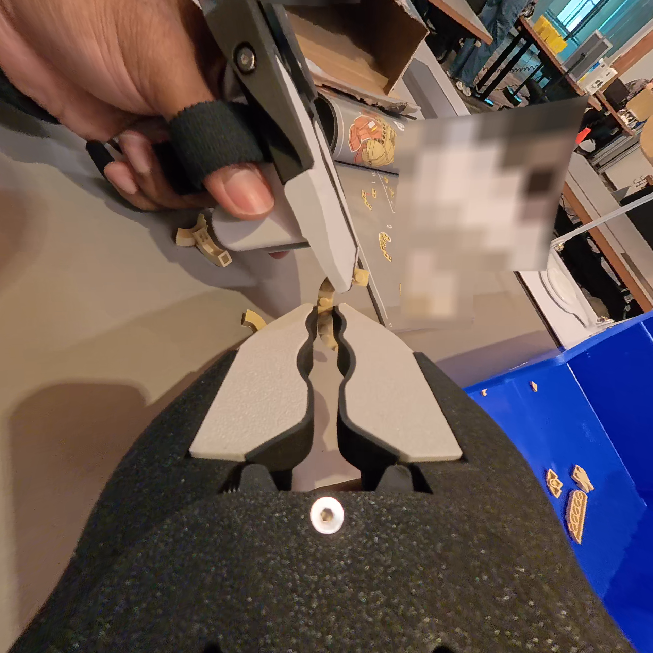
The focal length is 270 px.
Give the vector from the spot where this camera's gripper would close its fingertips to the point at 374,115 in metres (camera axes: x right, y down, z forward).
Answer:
(0.048, -0.202, 0.131)

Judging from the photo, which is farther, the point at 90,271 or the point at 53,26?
the point at 90,271

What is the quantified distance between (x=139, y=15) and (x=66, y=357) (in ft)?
0.454

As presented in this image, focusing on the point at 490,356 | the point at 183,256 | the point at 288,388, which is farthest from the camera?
the point at 490,356

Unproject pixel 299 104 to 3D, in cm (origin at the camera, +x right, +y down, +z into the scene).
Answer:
(-1.1, -9.2, 11.3)

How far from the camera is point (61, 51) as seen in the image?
99 mm

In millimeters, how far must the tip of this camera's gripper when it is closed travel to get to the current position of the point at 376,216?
173

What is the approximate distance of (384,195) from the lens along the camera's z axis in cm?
29.4

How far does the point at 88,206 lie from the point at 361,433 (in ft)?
0.645

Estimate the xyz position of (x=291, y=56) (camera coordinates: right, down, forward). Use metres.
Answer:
(-0.015, -0.113, 0.115)

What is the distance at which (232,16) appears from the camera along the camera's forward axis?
86 millimetres

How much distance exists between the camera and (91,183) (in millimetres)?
164

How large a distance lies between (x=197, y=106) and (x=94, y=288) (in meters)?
0.107

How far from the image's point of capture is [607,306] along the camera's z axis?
145.6 centimetres

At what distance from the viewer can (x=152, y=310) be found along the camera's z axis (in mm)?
153

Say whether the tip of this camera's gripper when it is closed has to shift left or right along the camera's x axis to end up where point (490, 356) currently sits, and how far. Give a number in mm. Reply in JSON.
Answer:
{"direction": "right", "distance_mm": 167}

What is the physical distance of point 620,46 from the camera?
457.7cm

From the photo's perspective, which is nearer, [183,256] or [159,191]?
[159,191]

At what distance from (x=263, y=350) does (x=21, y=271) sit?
136mm

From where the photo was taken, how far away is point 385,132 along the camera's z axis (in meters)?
0.274

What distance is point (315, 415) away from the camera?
0.565 feet

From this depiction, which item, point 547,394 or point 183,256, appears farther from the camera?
point 547,394

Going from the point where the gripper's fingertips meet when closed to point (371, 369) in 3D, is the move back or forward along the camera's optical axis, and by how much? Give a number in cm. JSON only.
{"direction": "back", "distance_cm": 5.6}

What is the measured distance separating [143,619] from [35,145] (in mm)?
236

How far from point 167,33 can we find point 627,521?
0.493 metres

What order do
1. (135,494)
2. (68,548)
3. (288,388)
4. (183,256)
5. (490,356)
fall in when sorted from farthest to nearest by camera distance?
(490,356) → (183,256) → (68,548) → (288,388) → (135,494)

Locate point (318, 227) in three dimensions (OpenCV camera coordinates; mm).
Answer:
(-3, -42, 115)
